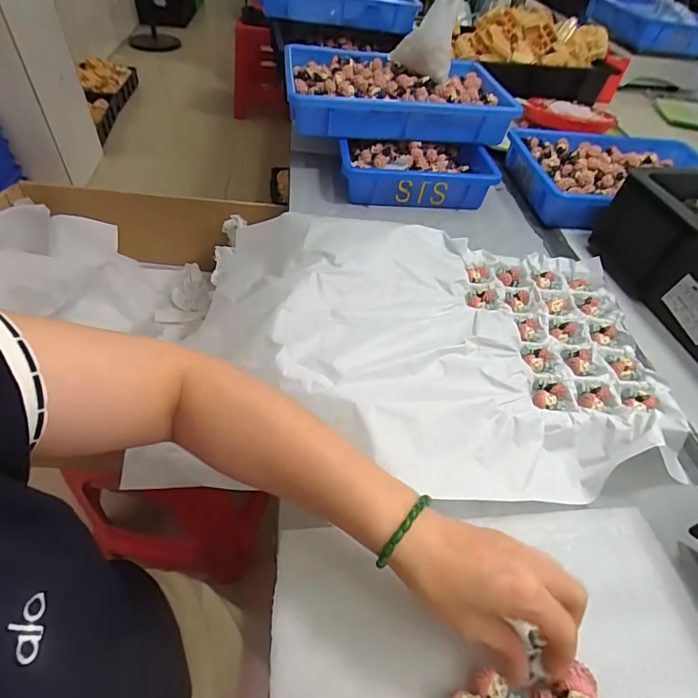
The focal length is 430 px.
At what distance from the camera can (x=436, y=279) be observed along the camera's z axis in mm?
523

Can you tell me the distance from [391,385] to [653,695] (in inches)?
11.25

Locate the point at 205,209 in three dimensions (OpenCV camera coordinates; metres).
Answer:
(-0.246, -0.240, 0.735)

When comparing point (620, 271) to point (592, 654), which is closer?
point (592, 654)

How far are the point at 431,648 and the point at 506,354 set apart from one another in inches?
10.95

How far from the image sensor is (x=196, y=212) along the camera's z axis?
2.434 feet

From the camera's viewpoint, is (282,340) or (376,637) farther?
(282,340)

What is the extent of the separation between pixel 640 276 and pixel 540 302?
0.180 m

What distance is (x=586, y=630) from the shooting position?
31.1 centimetres

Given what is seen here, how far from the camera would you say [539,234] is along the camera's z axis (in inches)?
27.00

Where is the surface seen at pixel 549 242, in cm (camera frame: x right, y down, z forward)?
(31.7, -16.9, 67.5)

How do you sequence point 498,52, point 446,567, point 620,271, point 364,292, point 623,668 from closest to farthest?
point 446,567 < point 623,668 < point 364,292 < point 620,271 < point 498,52

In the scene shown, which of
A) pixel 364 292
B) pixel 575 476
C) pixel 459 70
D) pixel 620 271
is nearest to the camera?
pixel 575 476

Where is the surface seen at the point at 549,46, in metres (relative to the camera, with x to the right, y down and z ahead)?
(0.485, -0.730, 1.031)

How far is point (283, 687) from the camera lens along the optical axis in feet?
0.889

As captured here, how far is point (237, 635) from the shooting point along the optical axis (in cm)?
43.5

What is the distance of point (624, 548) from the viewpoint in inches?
13.87

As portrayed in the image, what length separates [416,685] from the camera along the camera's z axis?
0.279 metres

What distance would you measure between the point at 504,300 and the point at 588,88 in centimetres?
93.2

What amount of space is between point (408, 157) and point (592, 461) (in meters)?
0.515

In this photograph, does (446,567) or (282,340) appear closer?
(446,567)

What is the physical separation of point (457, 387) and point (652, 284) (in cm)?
35.5

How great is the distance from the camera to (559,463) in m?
0.393
